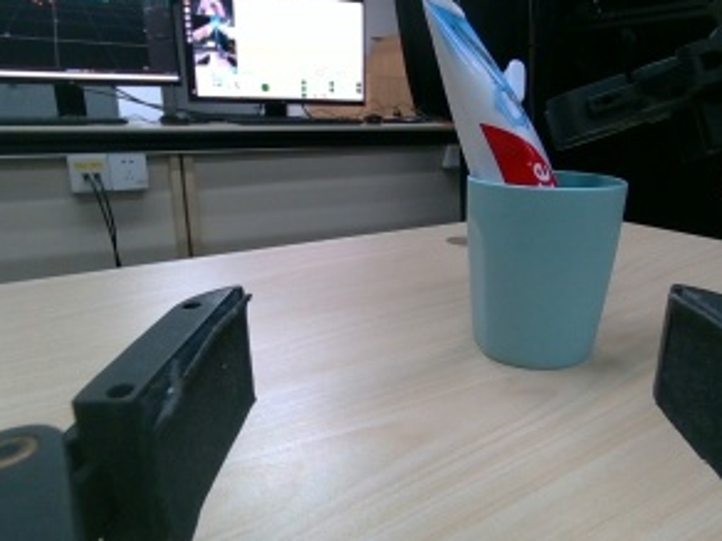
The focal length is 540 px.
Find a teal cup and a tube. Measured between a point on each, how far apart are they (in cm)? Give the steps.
Teal cup: pixel (545, 228), depth ≈ 26.6 cm
Tube: pixel (500, 142), depth ≈ 29.1 cm
Gap across the image ≈ 5.2 cm
Depth gap = 29.1 − 26.6 = 2.5 cm
Total distance = √(gap across the image² + depth gap²) = √(5.2² + 2.5²) = 5.8 cm
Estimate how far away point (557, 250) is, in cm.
27.0
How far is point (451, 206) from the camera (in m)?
1.981
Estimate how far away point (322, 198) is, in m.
1.673
